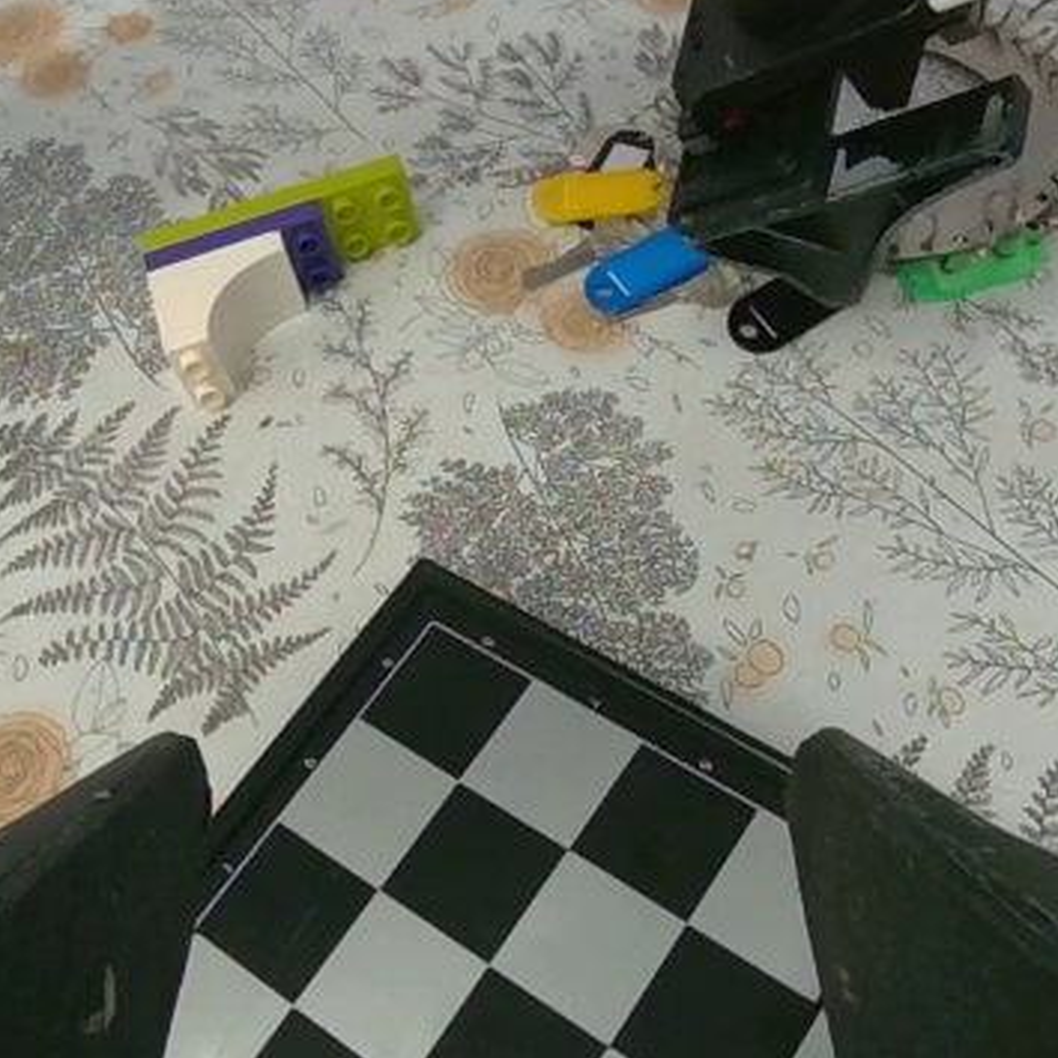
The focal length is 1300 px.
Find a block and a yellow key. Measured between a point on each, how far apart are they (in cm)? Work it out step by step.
Block: pixel (231, 294), depth ≈ 43.9 cm
Yellow key: pixel (581, 195), depth ≈ 46.6 cm
Difference across the image ≈ 12.8 cm
Depth difference = 46.6 − 43.9 = 2.7 cm
Straight-line distance = √(difference across the image² + depth difference²) = √(12.8² + 2.7²) = 13.1 cm
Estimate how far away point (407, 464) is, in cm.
42.7
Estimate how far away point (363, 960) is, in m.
0.327
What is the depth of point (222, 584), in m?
0.414
